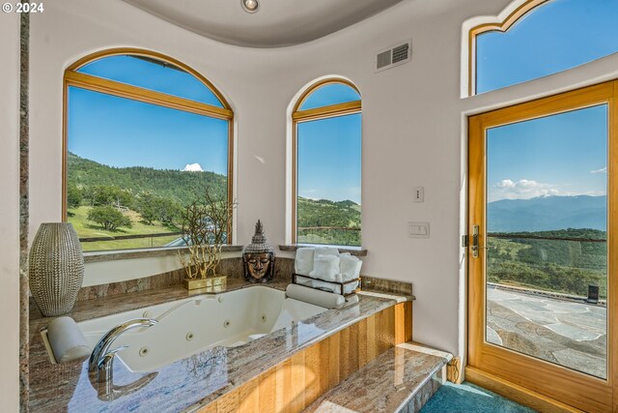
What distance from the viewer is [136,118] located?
259 cm

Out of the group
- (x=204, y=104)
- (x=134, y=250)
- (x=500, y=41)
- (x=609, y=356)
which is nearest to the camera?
(x=609, y=356)

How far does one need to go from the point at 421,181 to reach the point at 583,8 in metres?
1.27

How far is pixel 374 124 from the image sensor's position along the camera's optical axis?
8.07 ft

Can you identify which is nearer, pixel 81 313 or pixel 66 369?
pixel 66 369

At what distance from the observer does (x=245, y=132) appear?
3.13 m

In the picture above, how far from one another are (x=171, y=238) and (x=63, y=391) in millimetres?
1775

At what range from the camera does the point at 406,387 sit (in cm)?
160

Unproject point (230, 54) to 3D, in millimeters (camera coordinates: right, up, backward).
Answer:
(-700, 1349, -2797)

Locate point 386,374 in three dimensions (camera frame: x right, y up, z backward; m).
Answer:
(0.42, -0.92, -1.71)

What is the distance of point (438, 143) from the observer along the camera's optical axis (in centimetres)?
214

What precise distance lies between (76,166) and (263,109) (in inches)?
63.7

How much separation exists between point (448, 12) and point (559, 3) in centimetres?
60

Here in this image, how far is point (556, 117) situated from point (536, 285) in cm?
97

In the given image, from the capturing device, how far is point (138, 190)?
259 centimetres

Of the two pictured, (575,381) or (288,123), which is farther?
(288,123)

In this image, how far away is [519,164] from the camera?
1.92 metres

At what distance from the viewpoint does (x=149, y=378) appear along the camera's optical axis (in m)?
1.12

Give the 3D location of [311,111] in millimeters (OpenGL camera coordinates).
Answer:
(23, 885, -2939)

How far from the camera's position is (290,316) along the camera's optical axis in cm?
226

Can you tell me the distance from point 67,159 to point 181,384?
1964 millimetres

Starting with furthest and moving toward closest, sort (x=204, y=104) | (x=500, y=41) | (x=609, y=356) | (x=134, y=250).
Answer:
(x=204, y=104) → (x=134, y=250) → (x=500, y=41) → (x=609, y=356)

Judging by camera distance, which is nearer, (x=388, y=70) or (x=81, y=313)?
(x=81, y=313)
